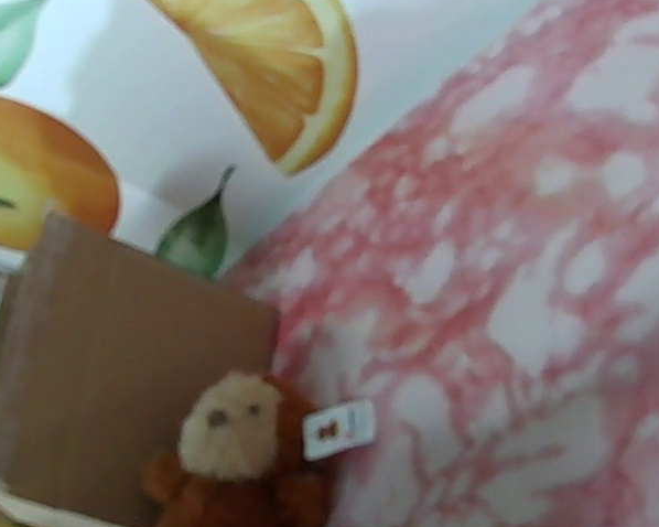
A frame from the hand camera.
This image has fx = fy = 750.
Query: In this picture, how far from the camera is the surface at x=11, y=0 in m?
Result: About 0.549 m from the camera.
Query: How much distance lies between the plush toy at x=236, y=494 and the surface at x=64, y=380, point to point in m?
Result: Around 0.158 m.
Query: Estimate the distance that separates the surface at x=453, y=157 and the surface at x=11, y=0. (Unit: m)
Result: Close to 0.386 m.
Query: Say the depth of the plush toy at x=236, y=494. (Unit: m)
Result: That's 0.475 m.
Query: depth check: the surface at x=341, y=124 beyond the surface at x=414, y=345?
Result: Yes
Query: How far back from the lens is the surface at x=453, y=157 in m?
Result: It's about 0.529 m away.
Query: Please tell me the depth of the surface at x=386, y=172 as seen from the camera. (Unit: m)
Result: Roughly 0.603 m.
